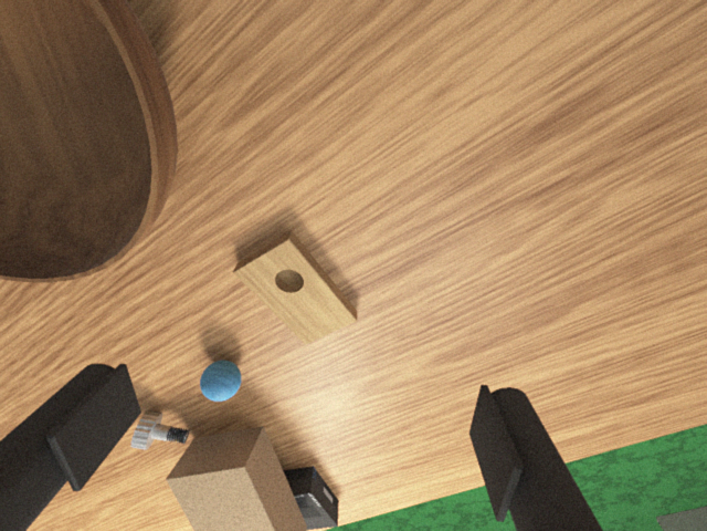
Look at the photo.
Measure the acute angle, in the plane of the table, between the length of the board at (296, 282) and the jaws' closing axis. 57 degrees.
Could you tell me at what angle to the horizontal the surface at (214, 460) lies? 73 degrees.
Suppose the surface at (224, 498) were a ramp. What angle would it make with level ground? 17 degrees.
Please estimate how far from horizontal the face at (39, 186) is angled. 36 degrees.
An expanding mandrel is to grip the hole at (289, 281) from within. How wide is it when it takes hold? 18 mm.
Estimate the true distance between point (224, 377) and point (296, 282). 91 mm.
